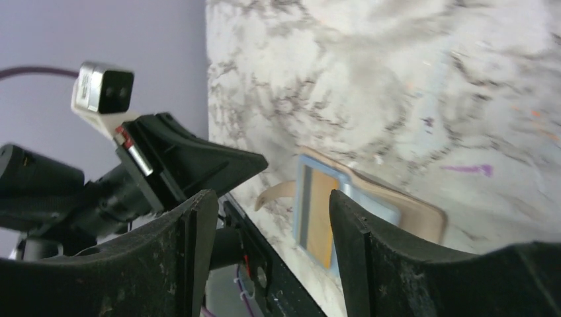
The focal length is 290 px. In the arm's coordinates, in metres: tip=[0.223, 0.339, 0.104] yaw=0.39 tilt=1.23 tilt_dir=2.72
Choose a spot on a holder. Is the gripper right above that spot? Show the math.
Holder: pixel (410, 211)
Spot straight below the gripper: (397, 180)
Offset right in the picture: about 0.011 m
Offset up in the picture: about -0.018 m
Picture right, in the arm's axes = (cos(yaw), sin(yaw)) = (cos(0.39), sin(0.39)) = (0.925, 0.380)
Picture up, in the arm's axes = (-sin(yaw), cos(yaw)) = (-0.380, 0.925)
Move = offset right * picture right + offset up * picture up = 0.011 * (0.925, 0.380) + (-0.018) * (-0.380, 0.925) = (0.017, -0.012) m
Target = tip + move = (0.223, 0.339) + (0.017, -0.012) = (0.240, 0.327) m
Distance to move = sqrt(0.017^2 + (-0.012)^2) = 0.021 m
Lined up (within 0.02 m)? 0.021 >= 0.02, so no
